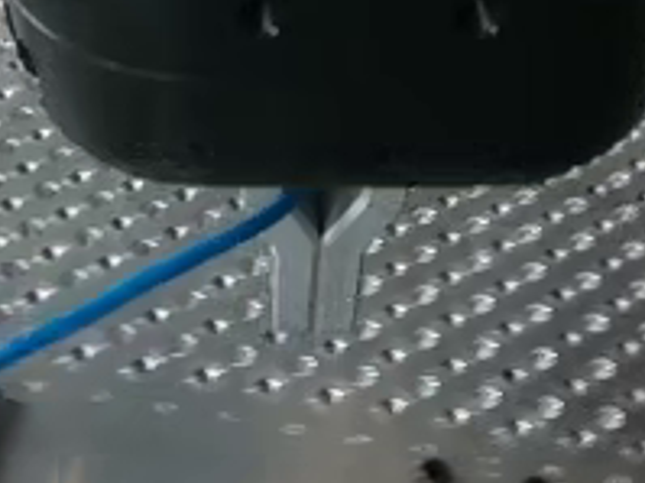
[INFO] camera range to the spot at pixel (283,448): 30 cm
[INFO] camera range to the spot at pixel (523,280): 36 cm
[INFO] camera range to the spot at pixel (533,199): 40 cm
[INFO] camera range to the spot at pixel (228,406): 30 cm
